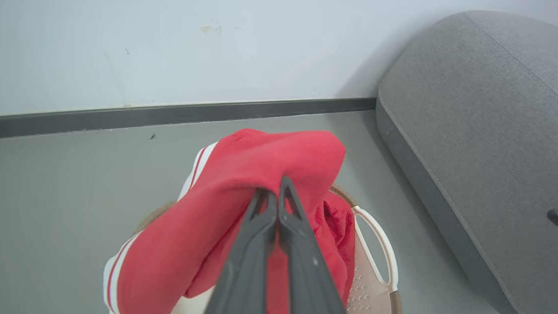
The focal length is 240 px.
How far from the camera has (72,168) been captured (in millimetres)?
407

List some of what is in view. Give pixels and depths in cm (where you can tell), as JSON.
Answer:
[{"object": "bright red garment", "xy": [234, 204]}, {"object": "cream basket", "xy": [369, 306], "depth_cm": 31.3}, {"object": "grey seat", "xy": [492, 144], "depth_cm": 37.1}, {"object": "white wall", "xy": [154, 40], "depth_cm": 37.3}]

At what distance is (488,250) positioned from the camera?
38.6 cm

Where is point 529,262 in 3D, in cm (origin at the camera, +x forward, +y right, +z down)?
(33.4, 37.6, 15.8)

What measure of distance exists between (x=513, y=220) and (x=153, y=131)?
2.131ft

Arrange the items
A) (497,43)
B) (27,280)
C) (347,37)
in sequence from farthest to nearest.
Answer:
(347,37) > (497,43) > (27,280)

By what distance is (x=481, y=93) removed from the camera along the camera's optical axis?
0.38 m

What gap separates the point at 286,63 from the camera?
489 mm

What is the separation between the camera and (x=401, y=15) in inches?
18.67

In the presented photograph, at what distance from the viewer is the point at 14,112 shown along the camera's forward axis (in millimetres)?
382

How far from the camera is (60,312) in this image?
0.30 metres

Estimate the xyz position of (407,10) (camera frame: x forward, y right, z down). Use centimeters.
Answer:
(47.0, 24.6, -27.9)

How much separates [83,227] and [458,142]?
64.0 cm

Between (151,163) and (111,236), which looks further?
(151,163)

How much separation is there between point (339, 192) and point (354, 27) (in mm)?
323

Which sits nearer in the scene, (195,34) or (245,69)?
(195,34)

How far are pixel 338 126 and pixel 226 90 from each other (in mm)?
302

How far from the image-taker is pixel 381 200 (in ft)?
1.79
